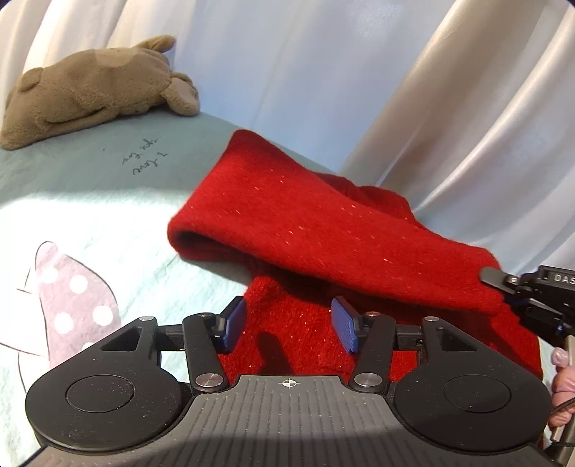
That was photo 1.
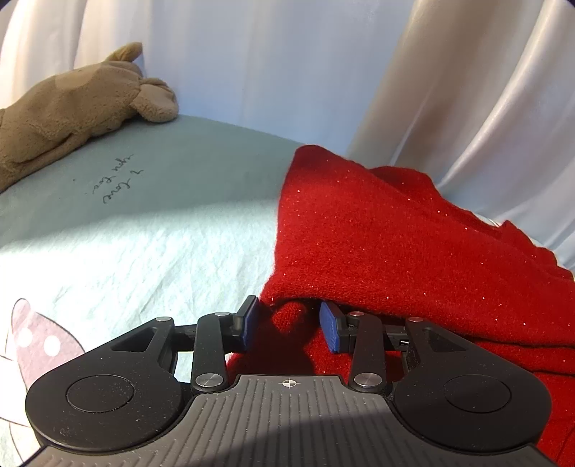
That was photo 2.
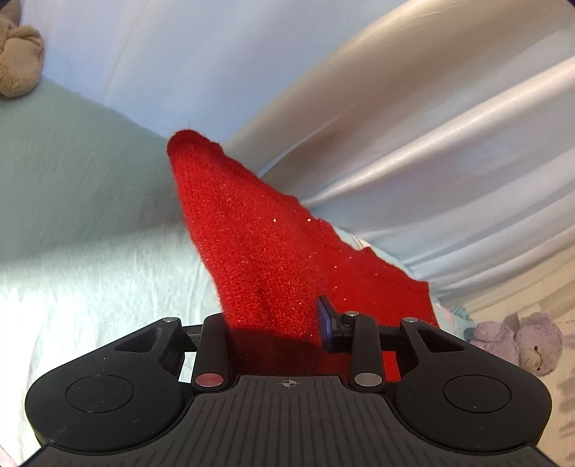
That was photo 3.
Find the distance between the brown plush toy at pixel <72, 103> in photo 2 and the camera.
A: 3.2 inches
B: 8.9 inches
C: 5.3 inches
B
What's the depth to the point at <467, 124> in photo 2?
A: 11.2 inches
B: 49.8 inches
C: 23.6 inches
A
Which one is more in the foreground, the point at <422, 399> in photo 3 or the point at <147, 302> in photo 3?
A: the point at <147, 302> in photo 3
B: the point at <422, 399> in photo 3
B
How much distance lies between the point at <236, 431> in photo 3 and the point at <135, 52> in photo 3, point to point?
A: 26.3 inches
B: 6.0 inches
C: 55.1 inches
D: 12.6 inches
D
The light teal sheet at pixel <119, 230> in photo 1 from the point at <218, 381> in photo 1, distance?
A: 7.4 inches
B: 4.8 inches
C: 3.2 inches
A
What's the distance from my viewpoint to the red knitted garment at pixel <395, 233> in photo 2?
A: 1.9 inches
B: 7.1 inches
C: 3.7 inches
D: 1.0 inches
B
